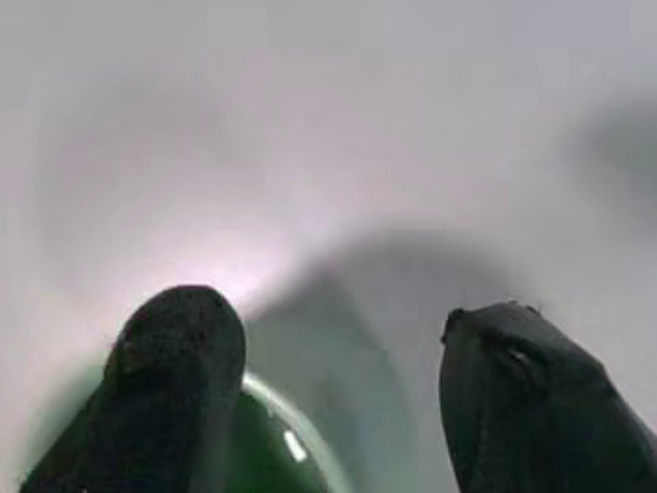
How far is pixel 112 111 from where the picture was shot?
0.830 feet

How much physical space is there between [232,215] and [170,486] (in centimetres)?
18.6

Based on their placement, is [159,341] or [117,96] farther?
[117,96]

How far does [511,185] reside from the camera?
22.2 cm

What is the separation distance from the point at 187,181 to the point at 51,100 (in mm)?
58

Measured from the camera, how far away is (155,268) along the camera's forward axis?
0.256 m

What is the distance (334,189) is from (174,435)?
6.78 inches

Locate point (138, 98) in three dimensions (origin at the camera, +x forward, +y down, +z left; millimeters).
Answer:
(250, -49, 63)

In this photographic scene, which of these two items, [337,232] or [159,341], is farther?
[337,232]

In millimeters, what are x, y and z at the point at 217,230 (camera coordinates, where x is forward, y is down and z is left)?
(248, -5, 37)

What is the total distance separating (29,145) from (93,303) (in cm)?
6.0

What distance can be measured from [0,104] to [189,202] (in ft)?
0.266

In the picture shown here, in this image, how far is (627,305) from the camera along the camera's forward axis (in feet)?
0.714

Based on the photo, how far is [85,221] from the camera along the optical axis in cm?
26.1

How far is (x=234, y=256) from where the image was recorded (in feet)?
0.812

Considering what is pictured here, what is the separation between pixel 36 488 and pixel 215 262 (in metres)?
0.184

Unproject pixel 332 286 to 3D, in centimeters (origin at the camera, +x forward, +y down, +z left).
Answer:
(24.1, 1.3, -0.1)

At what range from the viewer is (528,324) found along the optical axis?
85 mm

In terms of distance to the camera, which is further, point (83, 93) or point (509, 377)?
point (83, 93)

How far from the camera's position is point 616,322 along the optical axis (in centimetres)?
21.9

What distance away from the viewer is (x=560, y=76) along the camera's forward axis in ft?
0.700
